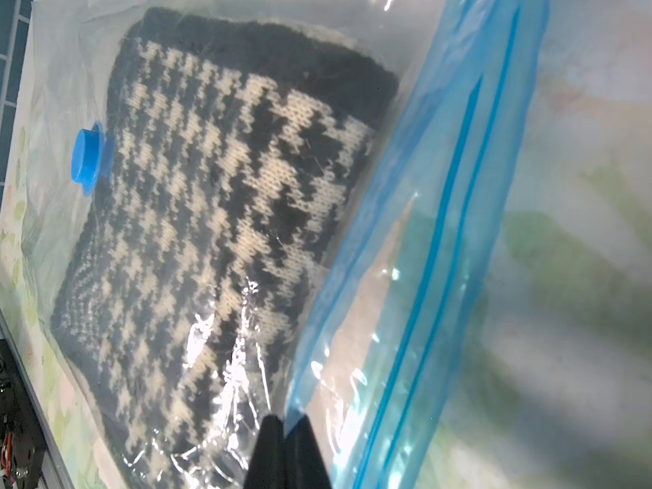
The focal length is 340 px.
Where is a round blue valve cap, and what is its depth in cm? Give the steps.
Location: (85, 163)
Edge pixels: (81, 185), (90, 130)
Size in pixels = √((90 − 81)² + (185 − 130)²) = 56 px
Actual size ≈ 3.4 cm
Depth = focal length × actual size ÷ size in pixels = 340 × 3.4 ÷ 56 = 20.6 cm
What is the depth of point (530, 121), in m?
0.10
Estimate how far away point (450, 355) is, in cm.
11.5
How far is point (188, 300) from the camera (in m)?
0.14
